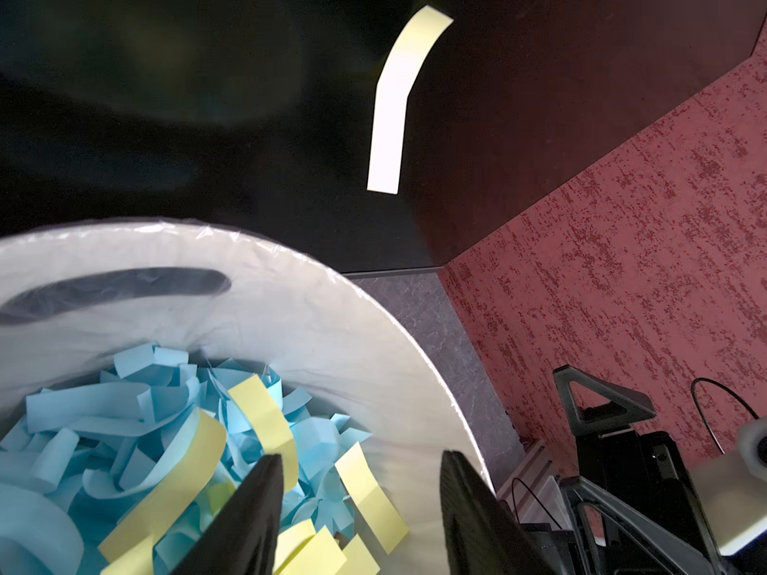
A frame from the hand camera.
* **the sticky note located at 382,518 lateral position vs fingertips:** Right: 0.5 in
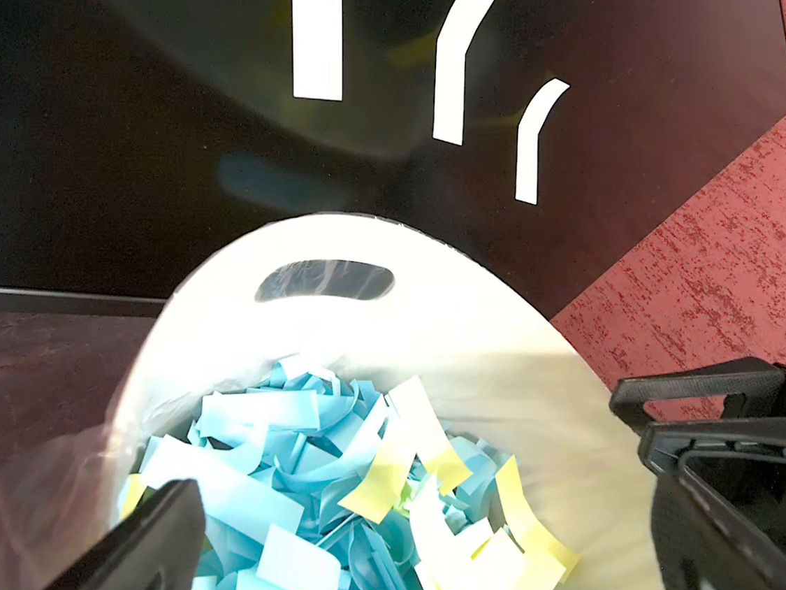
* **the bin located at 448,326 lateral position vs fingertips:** Right: 0.5 in
